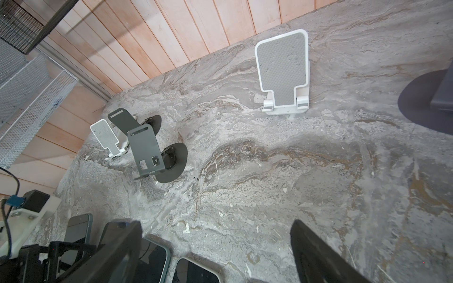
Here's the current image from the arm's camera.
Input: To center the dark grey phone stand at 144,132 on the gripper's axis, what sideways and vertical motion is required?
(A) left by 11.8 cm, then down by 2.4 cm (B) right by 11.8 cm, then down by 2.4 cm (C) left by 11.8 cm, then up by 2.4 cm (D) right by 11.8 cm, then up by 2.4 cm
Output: (A)
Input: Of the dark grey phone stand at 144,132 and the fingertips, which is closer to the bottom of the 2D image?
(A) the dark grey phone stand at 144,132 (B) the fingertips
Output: (B)
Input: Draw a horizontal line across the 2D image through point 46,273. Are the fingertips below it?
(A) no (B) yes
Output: (A)
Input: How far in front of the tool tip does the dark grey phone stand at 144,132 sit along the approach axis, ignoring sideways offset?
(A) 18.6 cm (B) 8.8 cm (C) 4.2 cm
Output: (A)
